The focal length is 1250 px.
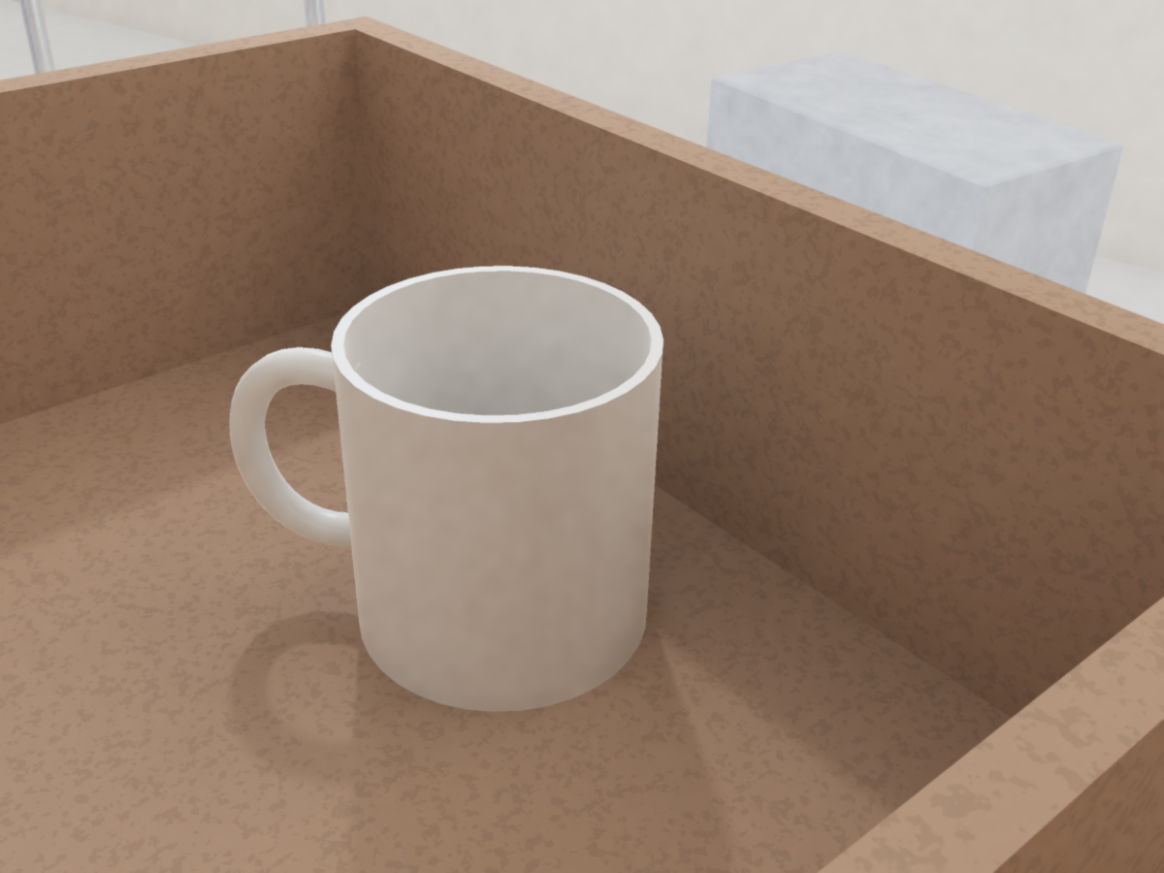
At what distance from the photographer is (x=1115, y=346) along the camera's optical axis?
0.280 meters

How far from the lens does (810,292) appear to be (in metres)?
0.345

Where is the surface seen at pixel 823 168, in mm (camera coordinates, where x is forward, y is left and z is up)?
(1899, -365, 406)

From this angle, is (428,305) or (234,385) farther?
(234,385)

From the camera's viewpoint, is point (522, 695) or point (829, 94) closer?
point (522, 695)

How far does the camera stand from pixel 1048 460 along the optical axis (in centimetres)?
30.4

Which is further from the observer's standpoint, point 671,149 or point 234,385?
point 234,385

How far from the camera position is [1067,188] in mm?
1773

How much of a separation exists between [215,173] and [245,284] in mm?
48

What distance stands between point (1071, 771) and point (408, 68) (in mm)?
368

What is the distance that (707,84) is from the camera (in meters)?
2.899

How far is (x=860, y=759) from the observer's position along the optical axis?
0.327 metres

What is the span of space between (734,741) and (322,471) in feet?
0.589

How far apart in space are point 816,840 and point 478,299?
17.3 centimetres

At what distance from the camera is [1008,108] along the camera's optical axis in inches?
76.18

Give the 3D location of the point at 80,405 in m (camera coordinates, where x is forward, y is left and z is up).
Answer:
(0.468, 0.188, 0.011)

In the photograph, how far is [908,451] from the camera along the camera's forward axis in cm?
33.7
